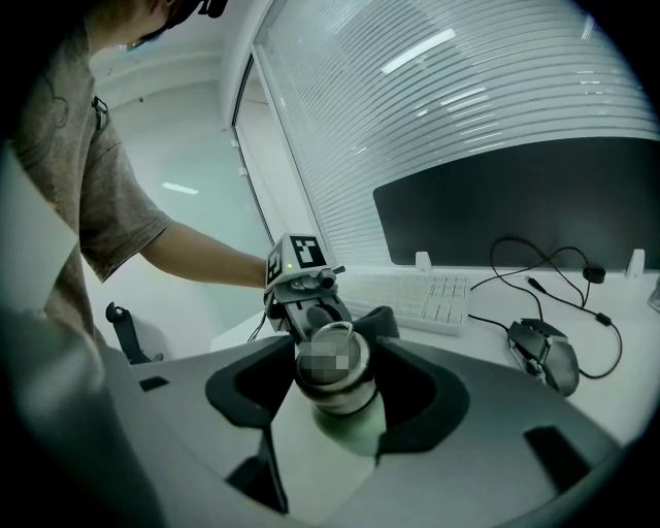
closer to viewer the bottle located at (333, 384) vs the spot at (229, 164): The bottle located at (333, 384).
